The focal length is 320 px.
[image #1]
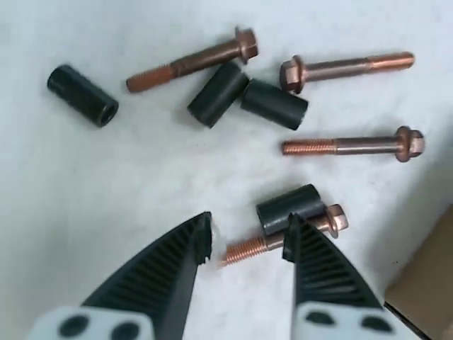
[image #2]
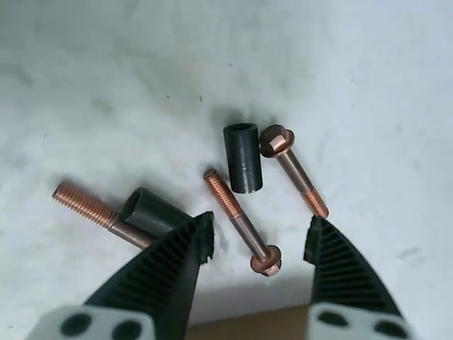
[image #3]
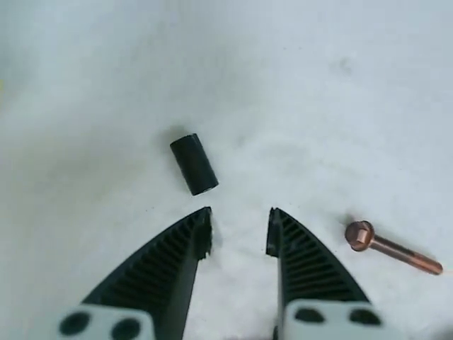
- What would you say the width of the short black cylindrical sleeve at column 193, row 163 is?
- 1.7 cm
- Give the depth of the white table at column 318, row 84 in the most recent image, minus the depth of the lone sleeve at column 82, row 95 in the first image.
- 4.3 cm
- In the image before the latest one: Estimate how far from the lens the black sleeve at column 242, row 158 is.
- 15.6 cm
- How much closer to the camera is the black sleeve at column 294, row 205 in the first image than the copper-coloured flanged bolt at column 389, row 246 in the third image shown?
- 3.3 cm
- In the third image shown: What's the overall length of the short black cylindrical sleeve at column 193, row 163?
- 3.3 cm
